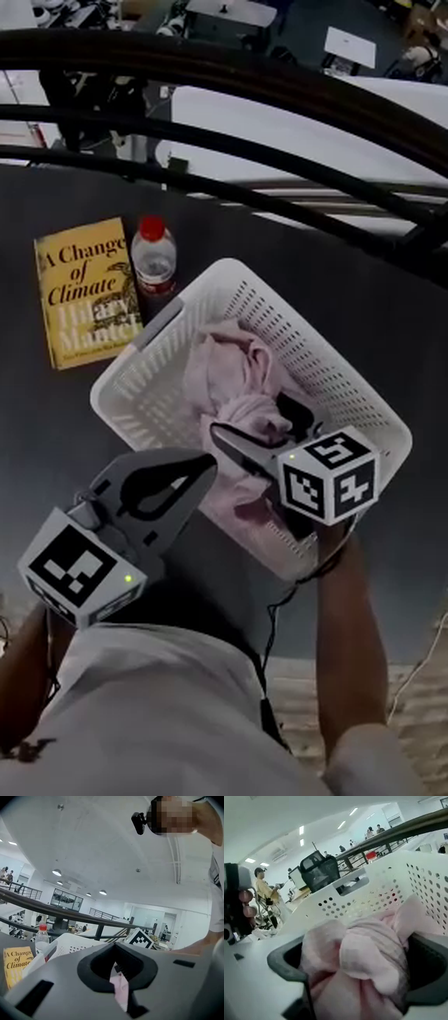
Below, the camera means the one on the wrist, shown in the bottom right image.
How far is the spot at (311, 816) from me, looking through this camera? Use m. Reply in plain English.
The scene depth at the spot at (311, 816) is 1.93 m.

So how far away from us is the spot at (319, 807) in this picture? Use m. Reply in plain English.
From where the picture was taken, the spot at (319, 807) is about 1.83 m away.

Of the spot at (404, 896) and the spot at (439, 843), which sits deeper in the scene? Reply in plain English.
Of the spot at (404, 896) and the spot at (439, 843), the one sitting further away is the spot at (439, 843).

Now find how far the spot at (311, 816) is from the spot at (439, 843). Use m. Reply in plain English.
In the real scene, the spot at (439, 843) and the spot at (311, 816) are separated by 7.78 m, point to point.

